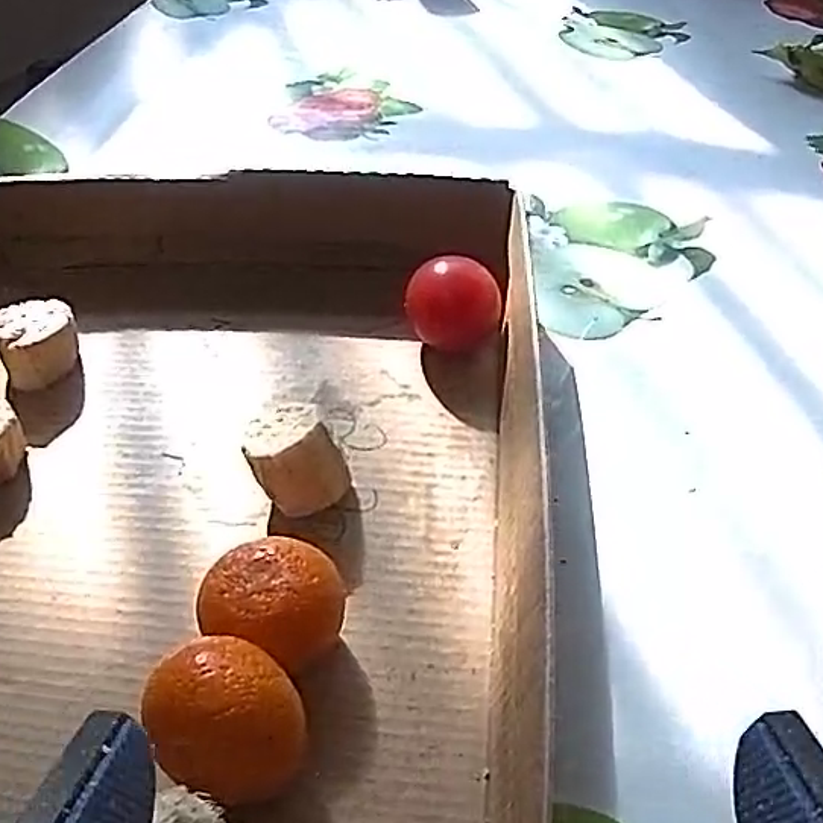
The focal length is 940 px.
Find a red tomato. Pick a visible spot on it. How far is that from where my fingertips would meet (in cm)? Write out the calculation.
Where the fingertips would meet: at (444, 716), depth ≈ 13.1 cm
Red tomato: at (454, 296), depth ≈ 28.3 cm
Forward = object depth - fingertip depth = 28.3 - 13.1 = 15.2 cm
Right of the fingertips ≈ 0.3 cm
Down from the fingertips ≈ -8.9 cm
Straight-line distance = √(forward² + right² + down²) = √(15.2² + 0.3² + (-8.9)²) = 17.6 cm
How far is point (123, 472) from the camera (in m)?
0.259
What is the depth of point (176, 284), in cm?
32.2
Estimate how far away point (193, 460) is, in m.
0.264
